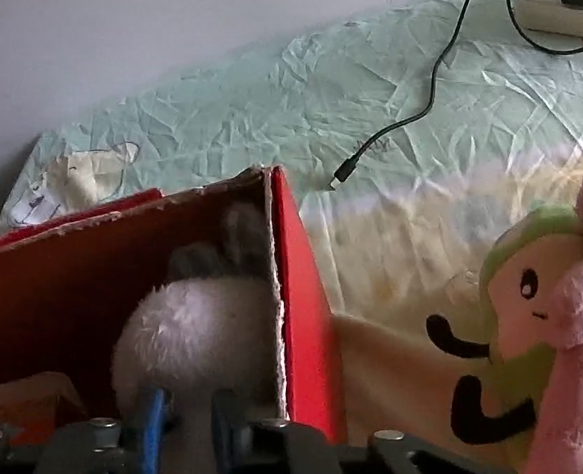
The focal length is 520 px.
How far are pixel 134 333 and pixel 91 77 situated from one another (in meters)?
0.494

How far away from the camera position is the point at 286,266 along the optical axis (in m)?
0.169

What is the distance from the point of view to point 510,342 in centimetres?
20.3

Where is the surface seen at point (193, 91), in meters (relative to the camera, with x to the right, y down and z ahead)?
(-0.101, -0.159, 0.548)

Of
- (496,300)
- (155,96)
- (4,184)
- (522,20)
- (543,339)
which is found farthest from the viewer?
(4,184)

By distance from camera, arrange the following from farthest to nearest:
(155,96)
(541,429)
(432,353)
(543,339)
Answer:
1. (155,96)
2. (432,353)
3. (543,339)
4. (541,429)

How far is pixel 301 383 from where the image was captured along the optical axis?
152 millimetres

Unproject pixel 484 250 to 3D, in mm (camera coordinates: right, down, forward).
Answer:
(117, 7, 305)

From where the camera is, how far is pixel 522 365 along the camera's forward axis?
195 mm

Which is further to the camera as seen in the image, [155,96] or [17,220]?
[155,96]

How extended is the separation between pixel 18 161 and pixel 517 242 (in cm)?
63.7

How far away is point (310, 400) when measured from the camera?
6.37 inches

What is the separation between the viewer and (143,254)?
0.231m

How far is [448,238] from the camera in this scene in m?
0.318

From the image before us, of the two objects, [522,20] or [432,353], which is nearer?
[432,353]

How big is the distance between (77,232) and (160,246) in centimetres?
3.8

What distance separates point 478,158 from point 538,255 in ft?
0.534

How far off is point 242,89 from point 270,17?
102mm

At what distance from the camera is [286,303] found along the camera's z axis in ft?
0.519

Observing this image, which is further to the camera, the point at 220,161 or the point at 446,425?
the point at 220,161

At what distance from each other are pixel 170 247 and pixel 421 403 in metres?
0.143

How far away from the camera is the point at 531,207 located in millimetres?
311

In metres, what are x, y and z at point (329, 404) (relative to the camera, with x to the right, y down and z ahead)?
(0.017, 0.067, 0.205)
